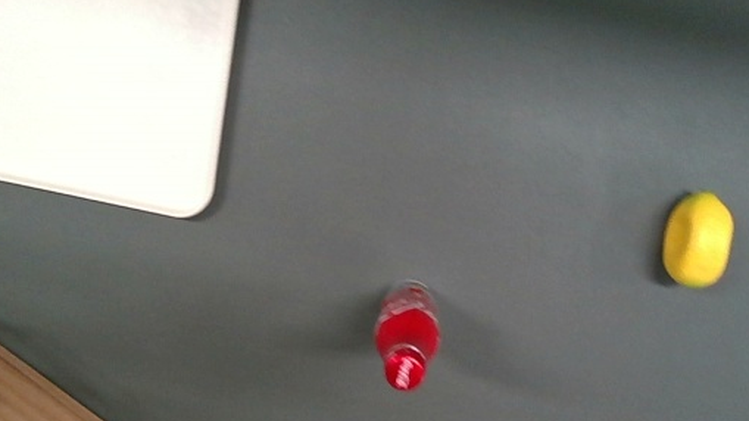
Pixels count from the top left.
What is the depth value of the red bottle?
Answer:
42.6 cm
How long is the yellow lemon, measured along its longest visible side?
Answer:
8.5 cm
